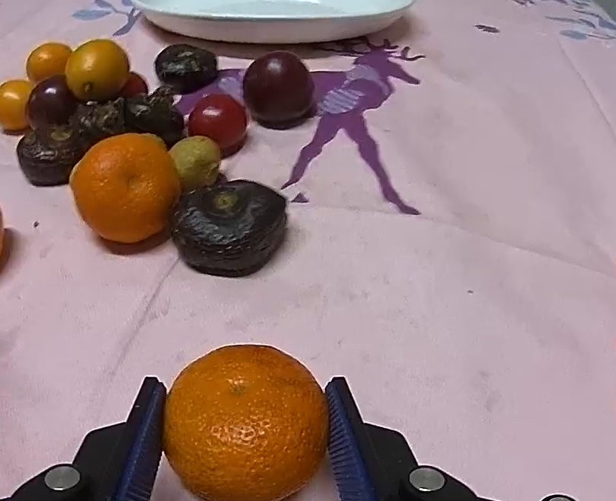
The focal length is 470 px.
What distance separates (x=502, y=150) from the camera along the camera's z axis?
0.25m

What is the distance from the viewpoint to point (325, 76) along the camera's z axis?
30.1 centimetres

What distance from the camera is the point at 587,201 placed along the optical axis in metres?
0.23

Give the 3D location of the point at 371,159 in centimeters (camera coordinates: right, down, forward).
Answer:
(3.3, -4.6, 23.6)

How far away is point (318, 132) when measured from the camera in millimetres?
254

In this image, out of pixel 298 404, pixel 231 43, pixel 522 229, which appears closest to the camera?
pixel 298 404

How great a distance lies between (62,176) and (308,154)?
0.417 feet

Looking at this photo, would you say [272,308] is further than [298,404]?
Yes

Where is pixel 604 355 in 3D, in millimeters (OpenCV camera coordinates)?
(122, 40, 159)

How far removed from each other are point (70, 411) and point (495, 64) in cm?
37.4

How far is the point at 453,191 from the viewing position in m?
0.22

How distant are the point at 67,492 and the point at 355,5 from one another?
0.45 metres

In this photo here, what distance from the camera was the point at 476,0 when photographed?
48.0 cm

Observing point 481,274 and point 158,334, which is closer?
point 158,334

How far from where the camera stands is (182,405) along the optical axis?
0.349 ft

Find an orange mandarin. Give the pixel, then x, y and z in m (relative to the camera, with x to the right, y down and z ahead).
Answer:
(246, 425), at (-0.013, 0.039, 0.100)

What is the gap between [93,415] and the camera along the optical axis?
0.437 feet

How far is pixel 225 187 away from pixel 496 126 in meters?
0.18
